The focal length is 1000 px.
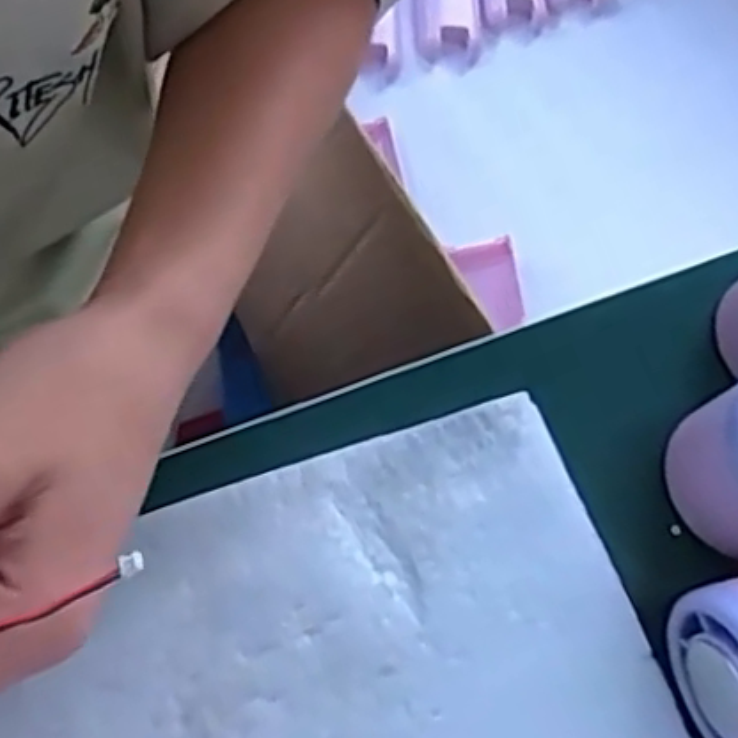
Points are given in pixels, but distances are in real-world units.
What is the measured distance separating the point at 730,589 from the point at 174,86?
24.7cm

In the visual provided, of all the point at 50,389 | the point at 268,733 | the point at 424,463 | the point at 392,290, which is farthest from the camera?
the point at 392,290

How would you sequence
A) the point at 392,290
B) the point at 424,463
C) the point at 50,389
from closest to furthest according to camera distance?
1. the point at 50,389
2. the point at 424,463
3. the point at 392,290

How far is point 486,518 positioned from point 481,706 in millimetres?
58

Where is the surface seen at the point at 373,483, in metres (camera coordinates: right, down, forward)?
(0.000, 0.038, 0.344)

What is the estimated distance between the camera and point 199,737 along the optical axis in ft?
1.000

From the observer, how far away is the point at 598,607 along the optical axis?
13.37 inches

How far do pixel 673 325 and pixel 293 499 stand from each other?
0.544 feet

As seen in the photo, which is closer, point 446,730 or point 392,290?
point 446,730

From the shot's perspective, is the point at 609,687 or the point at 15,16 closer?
the point at 15,16

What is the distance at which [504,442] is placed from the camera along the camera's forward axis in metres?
0.353

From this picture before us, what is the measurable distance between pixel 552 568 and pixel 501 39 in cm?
46.2

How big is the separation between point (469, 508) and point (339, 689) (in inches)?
2.84

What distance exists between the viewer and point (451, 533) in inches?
13.30

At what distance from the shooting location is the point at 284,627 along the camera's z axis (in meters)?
0.318

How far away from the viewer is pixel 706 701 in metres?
0.325

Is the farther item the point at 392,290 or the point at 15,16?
the point at 392,290

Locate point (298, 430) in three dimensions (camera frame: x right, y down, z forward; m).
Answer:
(-0.038, 0.031, 0.522)

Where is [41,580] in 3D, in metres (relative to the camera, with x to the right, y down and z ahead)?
(-0.076, 0.049, 0.225)

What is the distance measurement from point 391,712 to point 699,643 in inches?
3.66

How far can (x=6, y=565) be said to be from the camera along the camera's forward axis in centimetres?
22.6

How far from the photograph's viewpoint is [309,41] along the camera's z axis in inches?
13.54

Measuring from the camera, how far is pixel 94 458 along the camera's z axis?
0.237m
